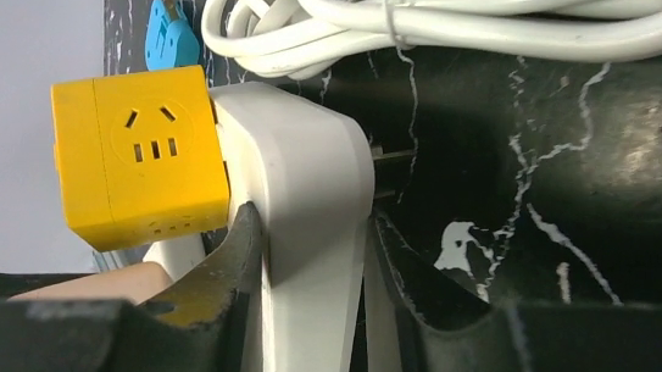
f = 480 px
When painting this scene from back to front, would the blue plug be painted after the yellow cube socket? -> No.
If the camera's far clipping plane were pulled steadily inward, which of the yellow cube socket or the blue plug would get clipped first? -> The blue plug.
